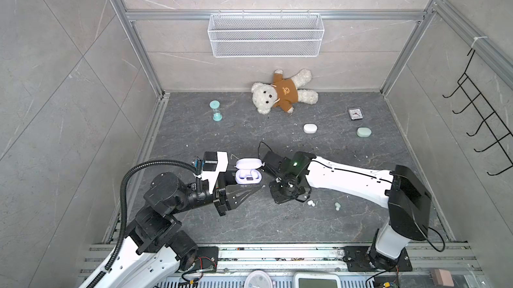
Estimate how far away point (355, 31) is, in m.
1.01
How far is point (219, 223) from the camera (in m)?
0.82
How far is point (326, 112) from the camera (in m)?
1.15
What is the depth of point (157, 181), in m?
0.46
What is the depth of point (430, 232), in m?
0.81
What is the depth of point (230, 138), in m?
1.06
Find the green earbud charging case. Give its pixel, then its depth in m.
(362, 131), 1.056 m
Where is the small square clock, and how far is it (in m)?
(355, 113), 1.111 m
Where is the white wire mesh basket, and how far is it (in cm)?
(295, 36), 90.9 cm
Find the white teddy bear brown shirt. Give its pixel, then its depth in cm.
(283, 93), 112.6 cm
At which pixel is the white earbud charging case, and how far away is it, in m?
(308, 128), 1.064 m
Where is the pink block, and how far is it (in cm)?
(442, 277), 69.9 cm
